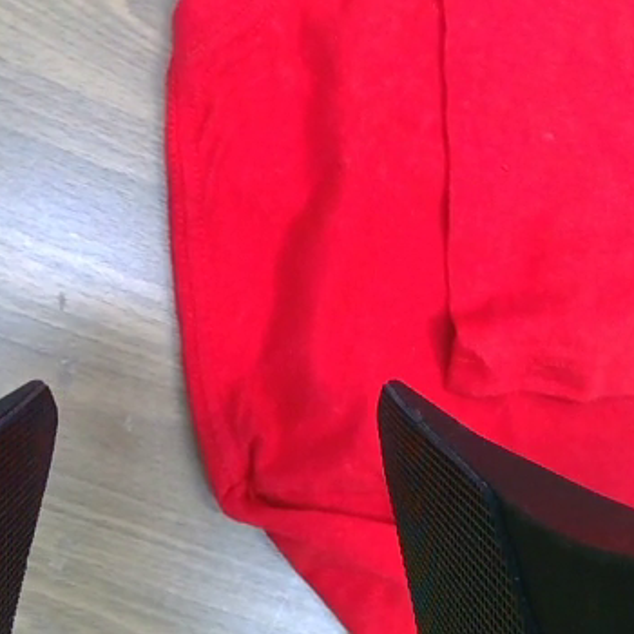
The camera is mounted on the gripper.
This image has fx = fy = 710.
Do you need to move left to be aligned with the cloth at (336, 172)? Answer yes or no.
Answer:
no
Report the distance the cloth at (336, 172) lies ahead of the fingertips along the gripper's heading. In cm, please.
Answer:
11.8 cm
